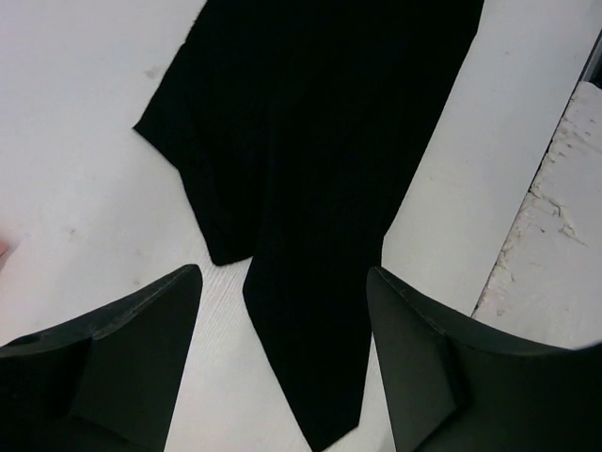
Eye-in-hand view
Estimate the camera's range to pixel (213, 86). (Unit: millimeters) I'd say 399mm.
What depth does the camera see pixel (483, 382) at in millimeters? About 62mm.
Range to pixel (195, 170) in millimeters? Approximately 387mm.
How far is pixel (213, 86) located from pixel (483, 382) in millimeters? Estimated: 403mm.
how far away is pixel (200, 28) from the camera in this shot
(Unit: millimeters) That's 411mm.
I'd like the distance from the camera to pixel (263, 418). (Unit: millimeters) Roughly 366mm from the viewpoint.
